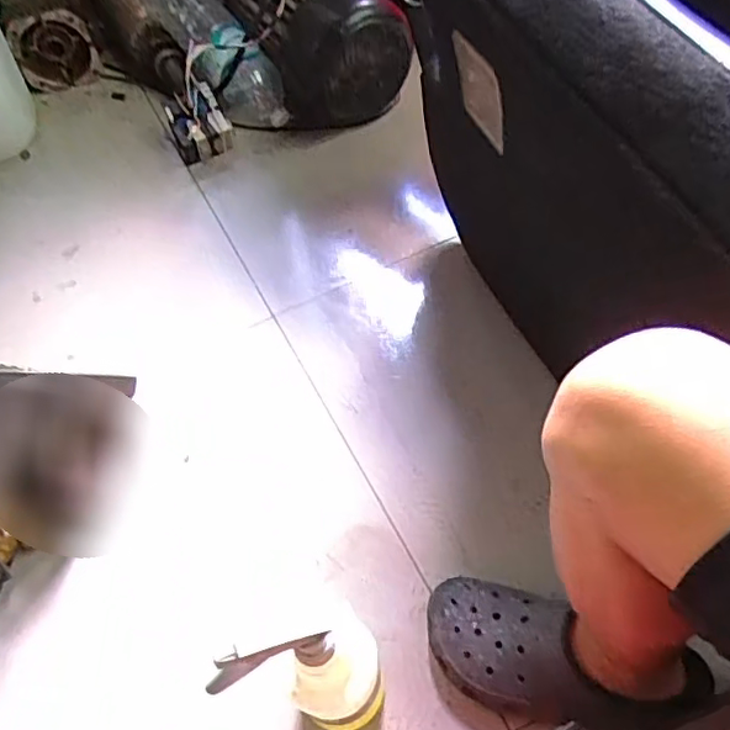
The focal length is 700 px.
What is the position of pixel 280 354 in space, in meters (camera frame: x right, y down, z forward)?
(-0.112, -0.012, 0.933)

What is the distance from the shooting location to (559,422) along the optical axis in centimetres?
38.1

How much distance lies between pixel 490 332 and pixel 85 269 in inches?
23.09

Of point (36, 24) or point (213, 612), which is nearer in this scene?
point (213, 612)

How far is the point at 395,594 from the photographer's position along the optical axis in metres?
0.758

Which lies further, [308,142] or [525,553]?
[308,142]

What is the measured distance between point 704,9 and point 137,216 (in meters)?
0.847

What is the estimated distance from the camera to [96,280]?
102.5cm

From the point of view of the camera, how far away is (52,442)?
774mm

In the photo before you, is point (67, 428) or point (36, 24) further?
point (36, 24)

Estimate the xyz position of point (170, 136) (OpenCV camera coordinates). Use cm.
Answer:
(-31.0, -36.4, 115.7)

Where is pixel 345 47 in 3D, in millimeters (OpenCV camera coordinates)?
(-28, -477, 1089)

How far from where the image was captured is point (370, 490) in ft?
2.700

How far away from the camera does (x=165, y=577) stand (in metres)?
0.802

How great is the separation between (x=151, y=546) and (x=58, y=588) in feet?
0.357

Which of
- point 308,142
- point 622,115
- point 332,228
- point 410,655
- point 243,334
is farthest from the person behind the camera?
point 308,142

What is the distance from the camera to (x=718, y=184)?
421mm

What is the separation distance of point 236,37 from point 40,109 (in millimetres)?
393

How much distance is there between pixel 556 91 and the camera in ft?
1.733

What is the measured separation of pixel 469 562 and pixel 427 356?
0.882 feet

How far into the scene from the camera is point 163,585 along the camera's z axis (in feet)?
2.621

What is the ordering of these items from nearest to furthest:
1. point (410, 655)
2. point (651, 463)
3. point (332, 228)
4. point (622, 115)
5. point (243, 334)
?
1. point (651, 463)
2. point (622, 115)
3. point (410, 655)
4. point (243, 334)
5. point (332, 228)

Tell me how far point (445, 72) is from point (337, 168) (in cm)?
48.7
